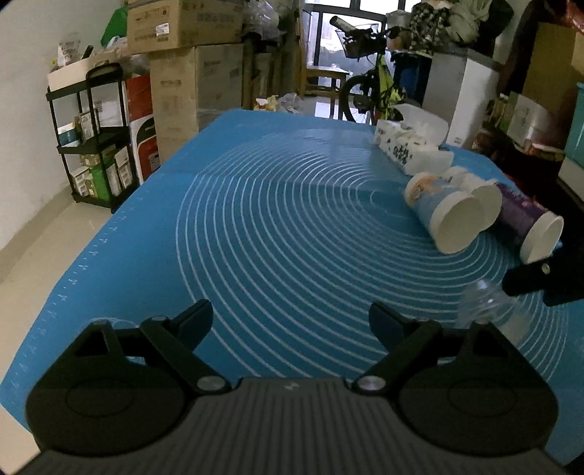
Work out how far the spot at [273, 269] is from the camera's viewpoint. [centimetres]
approximately 22.2 cm
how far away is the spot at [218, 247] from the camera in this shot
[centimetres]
approximately 23.5 cm
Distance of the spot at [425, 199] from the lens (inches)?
approximately 10.1 in
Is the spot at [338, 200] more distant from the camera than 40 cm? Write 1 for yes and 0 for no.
0
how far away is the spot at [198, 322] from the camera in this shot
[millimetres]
approximately 119 mm
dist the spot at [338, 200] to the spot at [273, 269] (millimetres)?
approximately 130 mm
